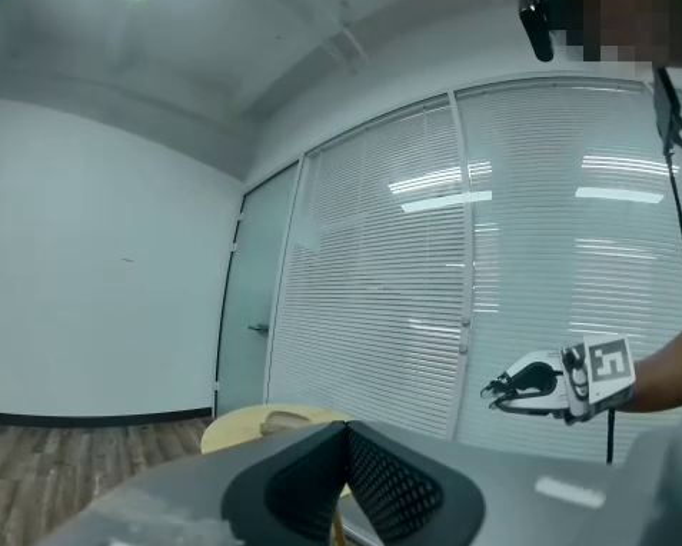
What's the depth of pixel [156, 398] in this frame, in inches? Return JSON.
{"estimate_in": 51.4}
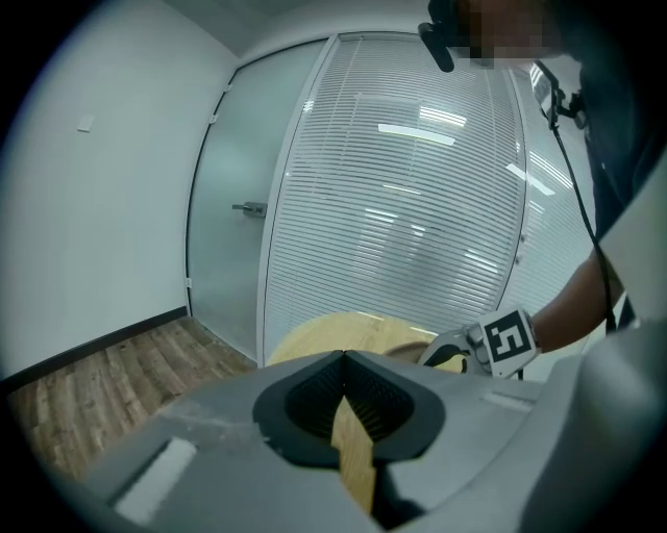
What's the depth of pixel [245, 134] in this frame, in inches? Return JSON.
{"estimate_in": 27.0}
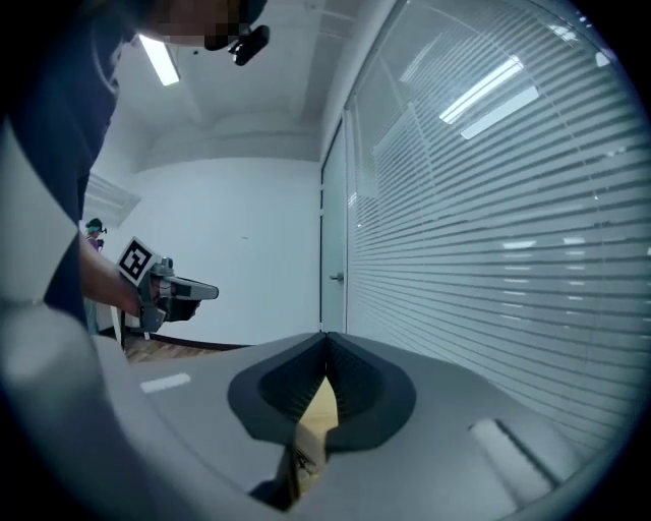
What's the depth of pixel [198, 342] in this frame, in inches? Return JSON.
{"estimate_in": 57.1}
